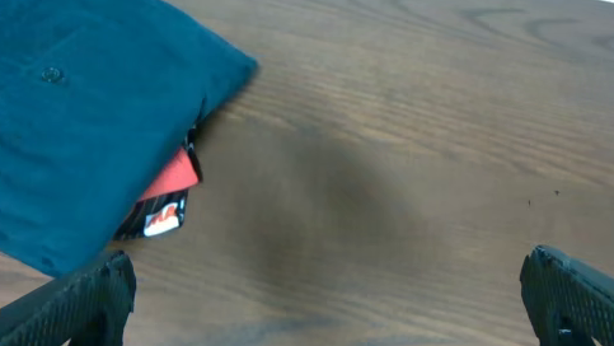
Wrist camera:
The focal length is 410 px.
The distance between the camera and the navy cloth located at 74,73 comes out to 13.5 in.
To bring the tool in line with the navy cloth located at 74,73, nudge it left.
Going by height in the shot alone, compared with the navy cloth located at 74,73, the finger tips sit lower.
